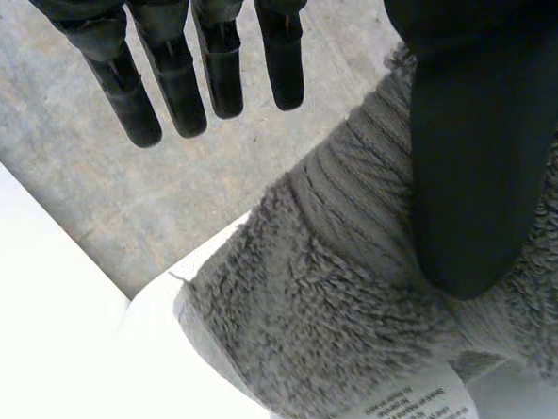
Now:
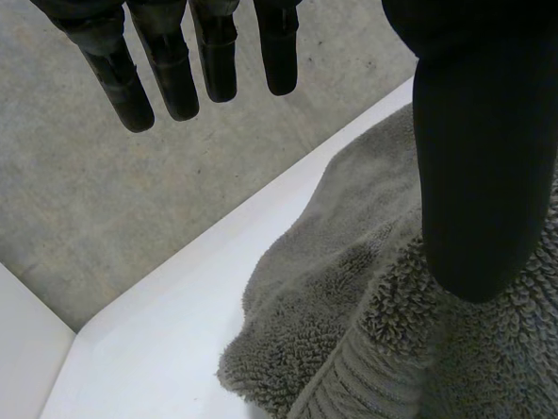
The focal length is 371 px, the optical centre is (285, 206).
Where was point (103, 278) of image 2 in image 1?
[156, 247]
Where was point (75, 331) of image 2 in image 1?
[130, 298]
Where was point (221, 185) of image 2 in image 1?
[277, 155]
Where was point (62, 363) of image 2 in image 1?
[119, 329]
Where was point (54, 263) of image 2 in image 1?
[110, 230]
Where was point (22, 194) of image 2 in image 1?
[80, 159]
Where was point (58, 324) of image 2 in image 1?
[114, 290]
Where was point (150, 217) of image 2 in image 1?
[204, 187]
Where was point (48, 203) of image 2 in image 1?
[105, 169]
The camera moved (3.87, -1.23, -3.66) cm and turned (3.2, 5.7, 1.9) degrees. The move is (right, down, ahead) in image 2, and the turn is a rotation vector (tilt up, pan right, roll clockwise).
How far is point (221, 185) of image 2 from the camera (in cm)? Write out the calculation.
In image 1: (277, 155)
Lens distortion: small
Corrected for the turn = (277, 155) rotated by (-3.2, -5.7, -1.9) degrees = (239, 177)
Disparity in x = 239 − 221 = 18 px
Pixels from centre = 239 − 285 = -46 px
Depth = (focal length × move right − pixels from centre × move ahead) ÷ disparity = (371 × 3.87 − (-46) × (-3.66)) ÷ 18 = (1435.77 − 168.36) ÷ 18 = 1267.41 ÷ 18 = 70.4 cm
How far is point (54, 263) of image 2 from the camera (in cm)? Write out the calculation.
In image 1: (110, 230)
Lens distortion: small
Corrected for the turn = (110, 230) rotated by (-3.2, -5.7, -1.9) degrees = (63, 260)
Disparity in x = 63 − 54 = 9 px, too small to triangulate
Estimated depth ≈ 65.0 cm
